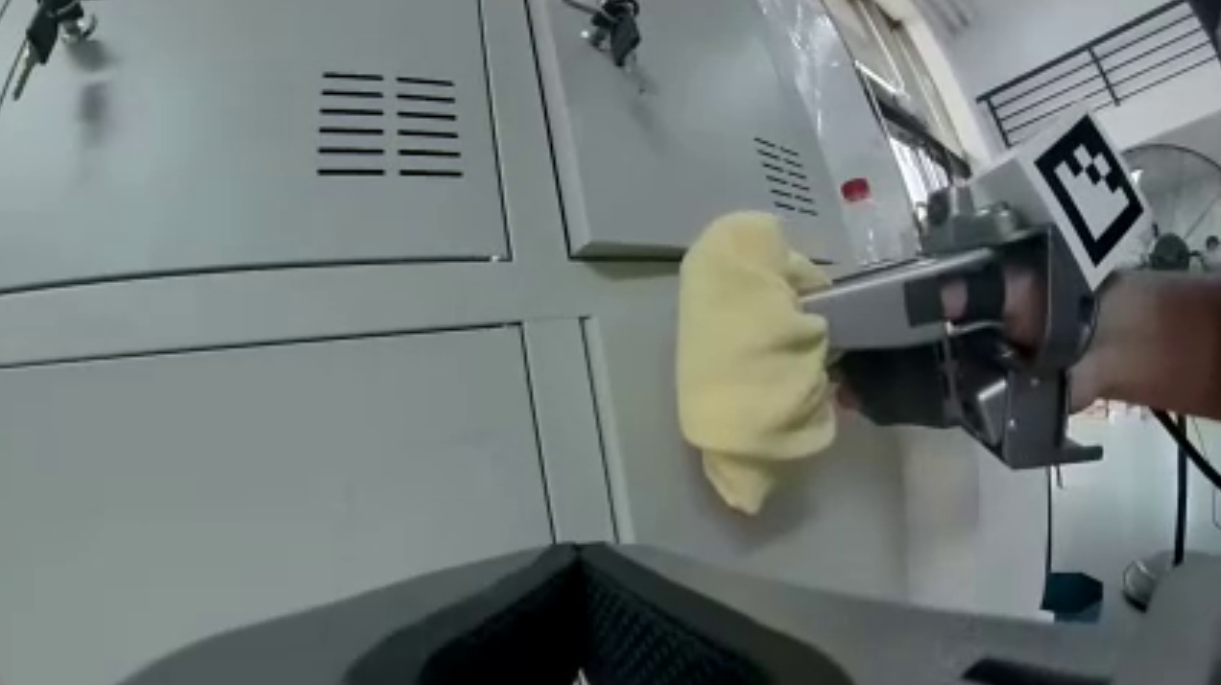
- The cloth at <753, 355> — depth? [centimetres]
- 16.2 cm
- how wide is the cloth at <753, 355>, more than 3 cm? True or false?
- true
